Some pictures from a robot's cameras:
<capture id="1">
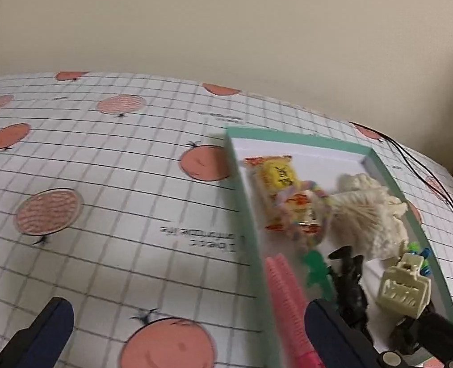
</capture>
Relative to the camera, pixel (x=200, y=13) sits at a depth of seventeen inches.
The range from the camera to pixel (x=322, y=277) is eight inches.
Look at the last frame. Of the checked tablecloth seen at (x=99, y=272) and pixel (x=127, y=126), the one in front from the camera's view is the checked tablecloth seen at (x=99, y=272).
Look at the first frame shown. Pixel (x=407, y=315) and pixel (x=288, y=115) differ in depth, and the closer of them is pixel (x=407, y=315).
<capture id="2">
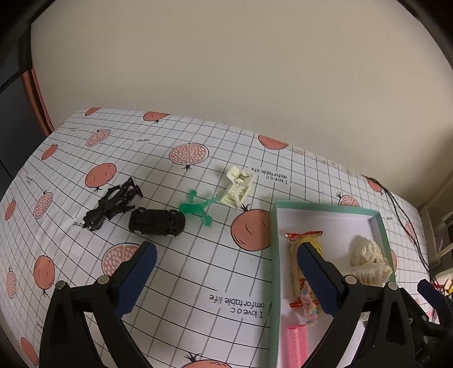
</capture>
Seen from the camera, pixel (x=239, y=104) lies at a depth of fourteen inches.
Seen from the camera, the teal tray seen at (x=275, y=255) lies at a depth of eight inches.
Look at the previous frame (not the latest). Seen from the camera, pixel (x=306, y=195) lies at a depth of ten inches.
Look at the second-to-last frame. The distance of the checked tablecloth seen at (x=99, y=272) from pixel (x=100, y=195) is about three inches.
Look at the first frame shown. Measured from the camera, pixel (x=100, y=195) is ten inches away.
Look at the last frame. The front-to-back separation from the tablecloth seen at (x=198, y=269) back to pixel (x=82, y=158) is three inches.
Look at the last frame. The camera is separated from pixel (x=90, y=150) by twelve inches.
